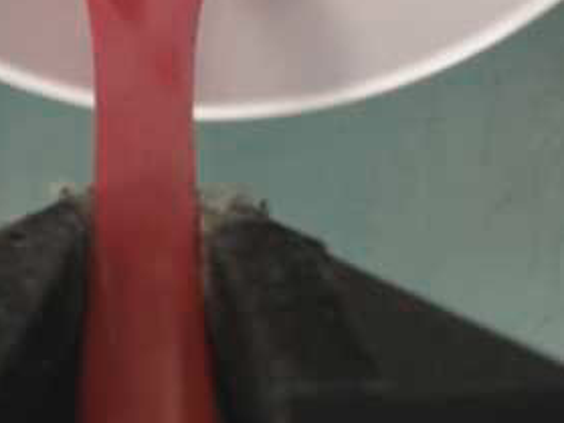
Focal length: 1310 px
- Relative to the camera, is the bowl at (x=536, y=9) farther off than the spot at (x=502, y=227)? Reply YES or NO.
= NO
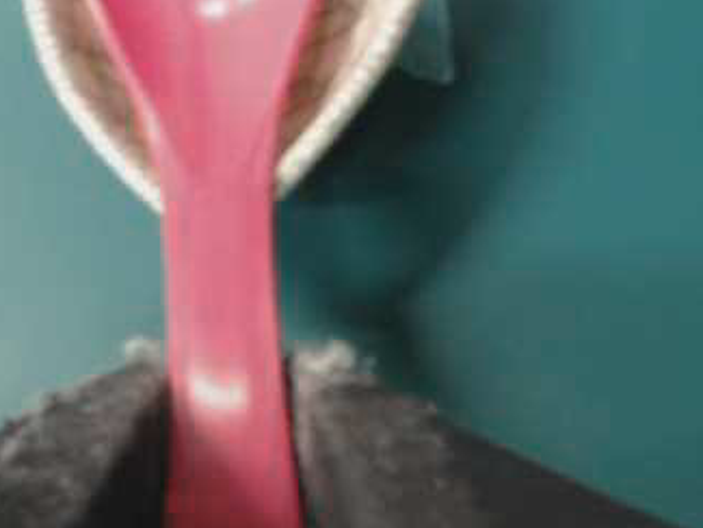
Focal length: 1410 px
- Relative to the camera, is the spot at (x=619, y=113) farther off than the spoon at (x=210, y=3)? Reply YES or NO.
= YES
